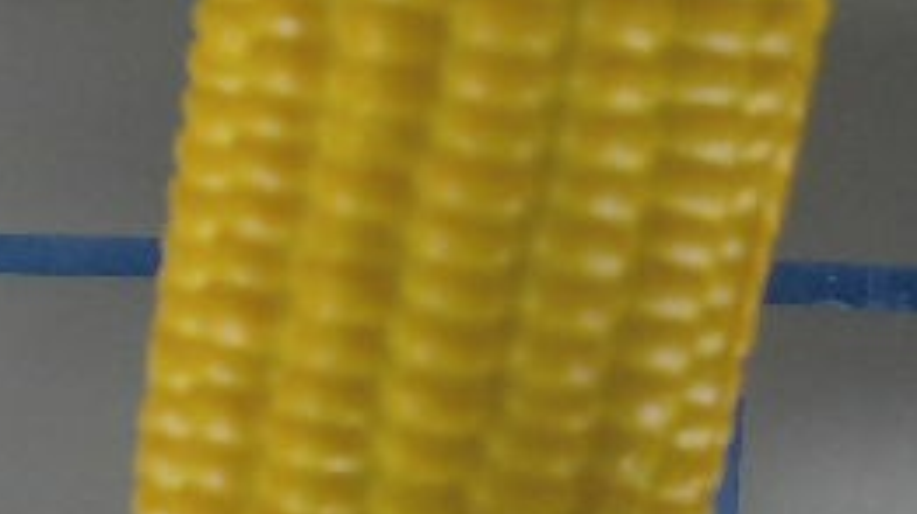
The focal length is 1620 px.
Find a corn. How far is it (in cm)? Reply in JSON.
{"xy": [516, 1], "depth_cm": 11.8}
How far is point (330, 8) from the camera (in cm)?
12.3
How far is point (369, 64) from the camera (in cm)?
12.2
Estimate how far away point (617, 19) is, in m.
0.118
